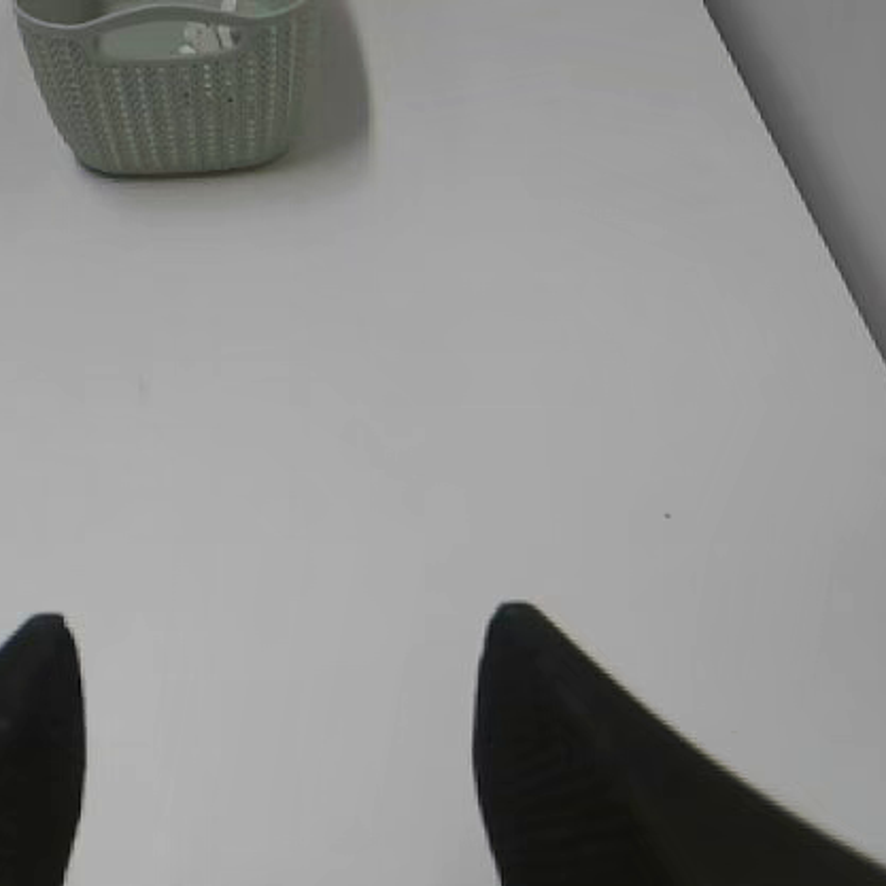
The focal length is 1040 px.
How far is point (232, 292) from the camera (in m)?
0.487
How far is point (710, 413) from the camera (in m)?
0.437
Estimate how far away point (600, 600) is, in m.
0.384
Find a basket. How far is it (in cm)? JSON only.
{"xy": [175, 98], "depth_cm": 49.4}
